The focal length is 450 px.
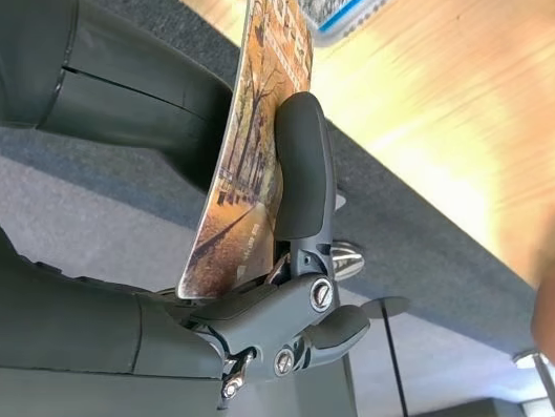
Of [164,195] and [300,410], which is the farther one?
[164,195]

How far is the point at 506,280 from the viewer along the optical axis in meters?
2.401

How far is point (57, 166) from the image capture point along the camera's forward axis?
131.8 cm

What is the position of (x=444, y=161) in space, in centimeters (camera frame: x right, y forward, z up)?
(10.9, 29.7, 3.1)

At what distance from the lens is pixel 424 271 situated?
7.212 ft

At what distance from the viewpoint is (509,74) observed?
0.245 m

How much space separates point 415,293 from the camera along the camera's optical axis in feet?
7.851

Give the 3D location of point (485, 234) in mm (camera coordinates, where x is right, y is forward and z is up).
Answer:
(172, 374, -22)

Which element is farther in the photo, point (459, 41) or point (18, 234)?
point (18, 234)

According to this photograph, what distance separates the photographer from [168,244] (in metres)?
1.728

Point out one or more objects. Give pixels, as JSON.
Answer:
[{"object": "card", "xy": [249, 157]}]

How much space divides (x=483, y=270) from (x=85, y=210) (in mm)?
1854

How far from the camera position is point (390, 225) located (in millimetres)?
1811

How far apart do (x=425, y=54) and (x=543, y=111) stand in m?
0.096

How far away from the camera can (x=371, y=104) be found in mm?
252

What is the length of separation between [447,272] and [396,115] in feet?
7.034

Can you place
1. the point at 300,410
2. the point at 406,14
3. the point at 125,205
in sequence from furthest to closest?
the point at 125,205
the point at 300,410
the point at 406,14

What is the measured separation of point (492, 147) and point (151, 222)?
4.706ft
